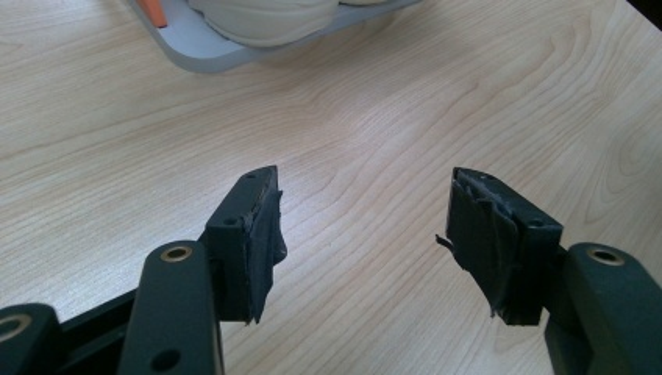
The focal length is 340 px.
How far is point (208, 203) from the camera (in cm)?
17.0
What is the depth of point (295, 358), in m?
0.152
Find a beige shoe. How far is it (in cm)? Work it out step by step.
Location: (256, 22)
Endpoints: (208, 23), (330, 23)
Size in the image = 330 - 208 = 122 px
Real size: about 7.3 cm
Distance = focal length * real size / size in the image = 340 * 7.3 / 122 = 20.3 cm
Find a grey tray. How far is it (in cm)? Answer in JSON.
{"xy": [195, 47], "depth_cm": 19.5}
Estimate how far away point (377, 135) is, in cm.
22.0
